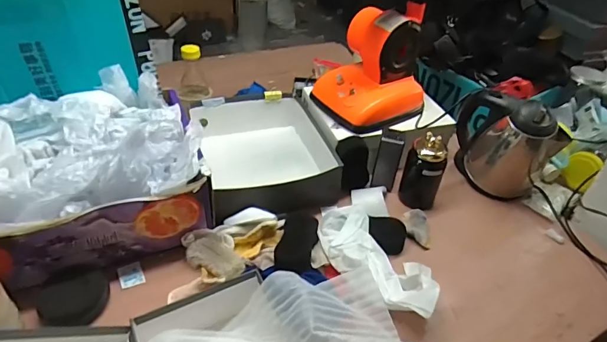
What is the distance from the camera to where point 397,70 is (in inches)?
34.76

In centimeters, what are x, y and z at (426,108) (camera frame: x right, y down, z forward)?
(29.0, -14.5, 96.9)

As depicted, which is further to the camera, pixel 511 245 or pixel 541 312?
pixel 511 245

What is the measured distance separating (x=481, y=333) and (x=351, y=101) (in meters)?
0.49

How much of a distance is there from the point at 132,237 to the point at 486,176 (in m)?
0.71

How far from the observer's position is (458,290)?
718 millimetres

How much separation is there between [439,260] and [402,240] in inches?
2.96

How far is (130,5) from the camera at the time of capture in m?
0.76

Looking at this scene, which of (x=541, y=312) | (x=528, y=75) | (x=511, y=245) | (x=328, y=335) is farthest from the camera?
(x=528, y=75)

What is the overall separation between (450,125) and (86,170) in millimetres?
723

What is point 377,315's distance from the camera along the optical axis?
1.962ft

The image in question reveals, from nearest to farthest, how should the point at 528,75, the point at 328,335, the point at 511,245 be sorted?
the point at 328,335, the point at 511,245, the point at 528,75

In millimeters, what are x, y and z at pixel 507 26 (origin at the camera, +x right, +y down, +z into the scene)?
(584, -414, 1170)

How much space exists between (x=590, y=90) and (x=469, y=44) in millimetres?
331

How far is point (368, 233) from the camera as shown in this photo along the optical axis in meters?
0.75

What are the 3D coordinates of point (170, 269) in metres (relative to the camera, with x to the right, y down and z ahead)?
(-0.222, 0.164, 0.720)

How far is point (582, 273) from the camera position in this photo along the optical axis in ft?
2.48

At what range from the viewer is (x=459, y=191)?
2.992 feet

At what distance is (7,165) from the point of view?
66.1 centimetres

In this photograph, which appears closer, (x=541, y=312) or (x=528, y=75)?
(x=541, y=312)

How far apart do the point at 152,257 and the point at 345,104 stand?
0.47 meters

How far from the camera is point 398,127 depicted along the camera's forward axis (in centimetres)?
90.6

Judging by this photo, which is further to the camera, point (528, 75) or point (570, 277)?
point (528, 75)
